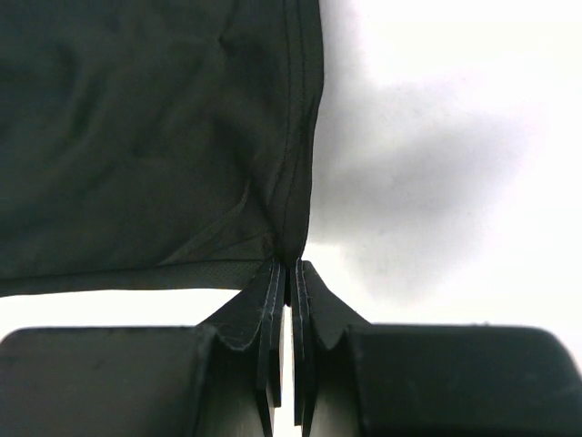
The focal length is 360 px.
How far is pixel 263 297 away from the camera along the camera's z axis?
97mm

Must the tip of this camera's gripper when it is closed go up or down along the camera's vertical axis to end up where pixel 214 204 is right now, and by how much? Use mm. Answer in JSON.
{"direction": "up", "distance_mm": 25}

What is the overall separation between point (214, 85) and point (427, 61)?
10.5 centimetres

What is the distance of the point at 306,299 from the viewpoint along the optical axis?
0.310 ft

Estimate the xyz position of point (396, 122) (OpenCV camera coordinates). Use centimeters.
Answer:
(5.5, -4.9, 18.4)

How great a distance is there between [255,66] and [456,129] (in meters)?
0.106

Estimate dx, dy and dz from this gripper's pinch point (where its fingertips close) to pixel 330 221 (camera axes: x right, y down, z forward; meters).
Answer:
(0.026, -0.016, 0.053)

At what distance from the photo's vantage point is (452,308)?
0.684 ft

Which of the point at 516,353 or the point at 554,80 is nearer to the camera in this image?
the point at 516,353

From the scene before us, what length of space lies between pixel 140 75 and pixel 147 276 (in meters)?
0.116

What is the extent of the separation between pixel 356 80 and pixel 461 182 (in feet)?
0.253

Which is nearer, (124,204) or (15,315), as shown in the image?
(124,204)

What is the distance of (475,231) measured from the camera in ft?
0.639

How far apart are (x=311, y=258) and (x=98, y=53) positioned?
0.146 m

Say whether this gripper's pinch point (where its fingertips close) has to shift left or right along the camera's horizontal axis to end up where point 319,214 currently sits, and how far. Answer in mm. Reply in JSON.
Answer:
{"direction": "right", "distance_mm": 20}

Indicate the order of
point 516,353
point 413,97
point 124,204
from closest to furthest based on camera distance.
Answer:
point 516,353 < point 413,97 < point 124,204

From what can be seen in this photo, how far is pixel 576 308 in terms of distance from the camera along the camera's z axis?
201 millimetres

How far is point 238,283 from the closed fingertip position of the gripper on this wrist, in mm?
58

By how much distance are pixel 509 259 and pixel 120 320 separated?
0.239m

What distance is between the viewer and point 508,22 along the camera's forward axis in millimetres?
167

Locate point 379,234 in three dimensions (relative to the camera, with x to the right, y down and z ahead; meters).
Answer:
(0.051, 0.010, 0.201)

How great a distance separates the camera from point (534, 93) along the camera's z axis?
174 millimetres

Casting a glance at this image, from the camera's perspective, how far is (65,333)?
0.106 ft

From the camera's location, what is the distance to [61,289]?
0.745 ft

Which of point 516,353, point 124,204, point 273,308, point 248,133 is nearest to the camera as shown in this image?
point 516,353

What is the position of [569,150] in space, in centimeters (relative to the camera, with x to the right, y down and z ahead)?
(14.2, -3.4, 17.9)
